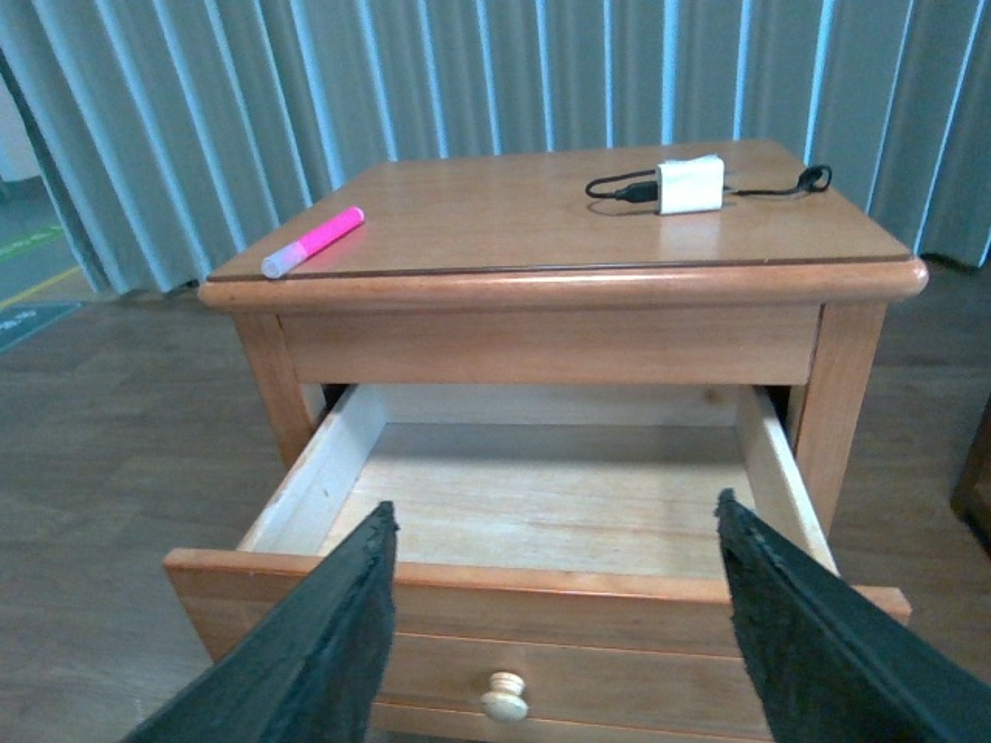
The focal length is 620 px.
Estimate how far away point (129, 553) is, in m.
0.935
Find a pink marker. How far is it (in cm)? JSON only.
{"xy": [313, 242], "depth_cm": 47.1}
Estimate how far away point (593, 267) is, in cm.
39.7
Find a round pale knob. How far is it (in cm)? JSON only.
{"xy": [504, 700], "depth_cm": 31.5}
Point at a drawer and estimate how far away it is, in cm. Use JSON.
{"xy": [541, 588], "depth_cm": 29.4}
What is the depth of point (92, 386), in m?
1.424
